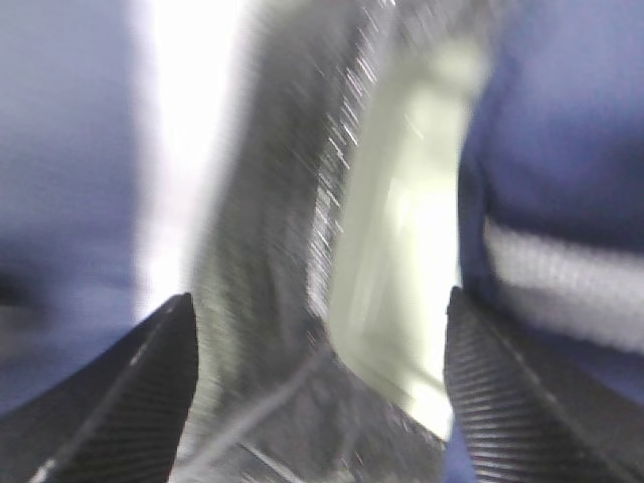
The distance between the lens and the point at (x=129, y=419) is 8.2 centimeters.
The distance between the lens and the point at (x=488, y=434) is 9.6 centimeters.
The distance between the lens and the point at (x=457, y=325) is 11.1 centimeters.
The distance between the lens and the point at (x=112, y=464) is 7.5 centimeters.
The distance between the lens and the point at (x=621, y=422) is 6.8 centimeters.
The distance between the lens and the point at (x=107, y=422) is 7.4 centimeters.
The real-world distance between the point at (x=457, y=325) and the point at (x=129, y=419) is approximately 6.9 centimeters.
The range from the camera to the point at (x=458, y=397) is 11.1 centimeters.
